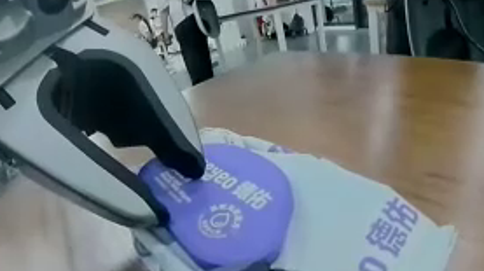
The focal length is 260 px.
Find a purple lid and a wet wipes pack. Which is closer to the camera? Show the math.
Purple lid: at (228, 200), depth ~ 12.9 cm
Wet wipes pack: at (378, 228), depth ~ 10.4 cm
Compare the depths: 10.4 < 12.9
Answer: wet wipes pack
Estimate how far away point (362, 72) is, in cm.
35.8
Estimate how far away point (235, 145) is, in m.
0.162
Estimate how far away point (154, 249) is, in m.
0.113
